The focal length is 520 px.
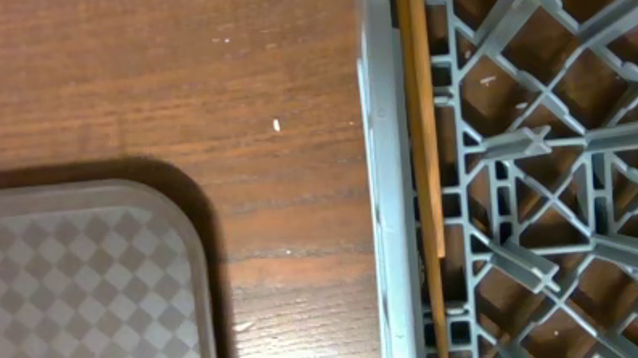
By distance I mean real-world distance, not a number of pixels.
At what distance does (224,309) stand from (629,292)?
0.222 m

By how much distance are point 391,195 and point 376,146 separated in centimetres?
1.8

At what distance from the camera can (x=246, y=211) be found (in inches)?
11.59

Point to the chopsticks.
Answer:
(418,153)

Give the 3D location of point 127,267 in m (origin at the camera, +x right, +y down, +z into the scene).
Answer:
(-0.104, 0.049, 0.299)

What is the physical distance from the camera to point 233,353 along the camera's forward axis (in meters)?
0.295

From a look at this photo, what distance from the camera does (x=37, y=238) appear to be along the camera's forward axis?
305mm

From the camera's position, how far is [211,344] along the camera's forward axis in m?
0.291

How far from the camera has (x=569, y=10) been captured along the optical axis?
26.8cm

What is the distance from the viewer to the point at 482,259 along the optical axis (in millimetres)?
259

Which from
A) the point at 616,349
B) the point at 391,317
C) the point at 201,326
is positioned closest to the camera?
the point at 391,317

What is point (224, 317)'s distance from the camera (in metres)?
0.296

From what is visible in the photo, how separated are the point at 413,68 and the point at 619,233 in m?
0.137

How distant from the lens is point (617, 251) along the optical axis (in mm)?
227

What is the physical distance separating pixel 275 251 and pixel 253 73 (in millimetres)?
98

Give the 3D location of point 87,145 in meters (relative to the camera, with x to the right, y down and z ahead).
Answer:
(-0.126, -0.018, 0.306)

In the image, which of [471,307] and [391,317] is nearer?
[391,317]

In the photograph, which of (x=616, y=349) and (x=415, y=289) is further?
(x=616, y=349)
